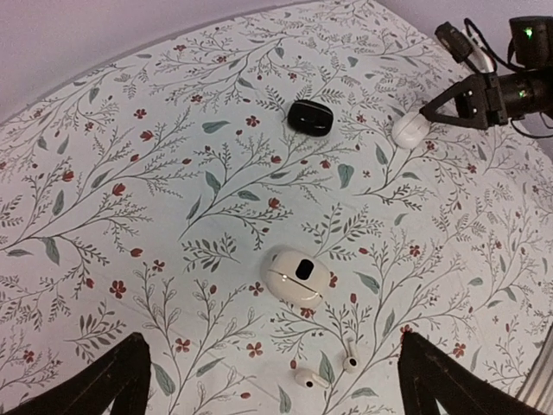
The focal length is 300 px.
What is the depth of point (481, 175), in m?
0.355
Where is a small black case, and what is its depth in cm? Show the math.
Position in the image: (312, 118)
Edge pixels: (288, 111), (331, 124)
Size in pixels = sqrt((331 - 288)^2 + (124 - 111)^2) = 45 px
Real size ≈ 5.2 cm
Distance from the camera = focal length * real size / size in pixels = 300 * 5.2 / 45 = 34.7 cm
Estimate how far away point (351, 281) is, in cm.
26.9
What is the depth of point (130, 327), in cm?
22.6
